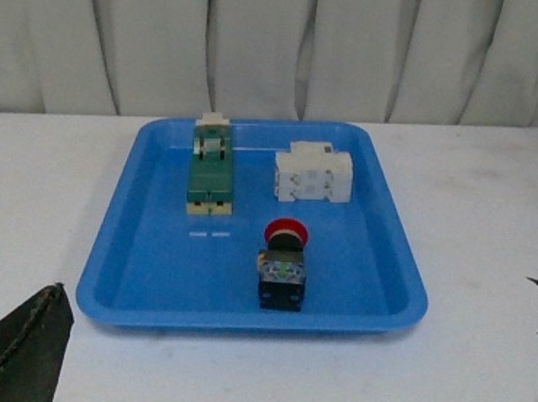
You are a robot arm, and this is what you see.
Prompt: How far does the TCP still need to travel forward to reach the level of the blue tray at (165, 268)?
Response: Approximately 31.4 centimeters.

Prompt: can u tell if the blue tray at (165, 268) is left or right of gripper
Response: The answer is left.

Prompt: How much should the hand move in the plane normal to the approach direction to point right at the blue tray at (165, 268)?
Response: Move 7.6 centimeters left and 25.6 centimeters down.

